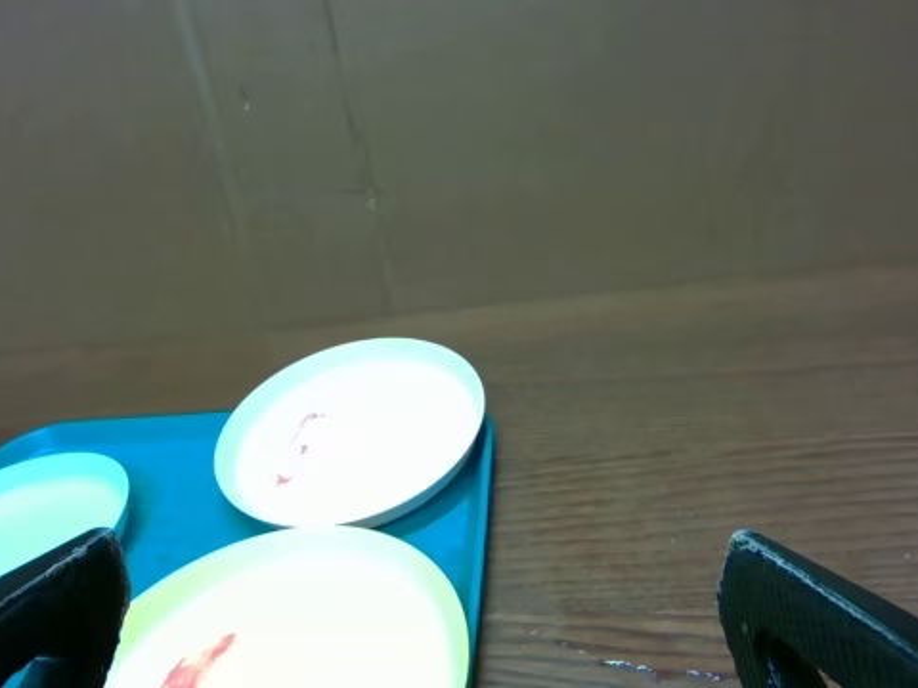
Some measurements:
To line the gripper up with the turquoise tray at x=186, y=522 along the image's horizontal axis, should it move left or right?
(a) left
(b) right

a

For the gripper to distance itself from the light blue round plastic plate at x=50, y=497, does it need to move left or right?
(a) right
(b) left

a

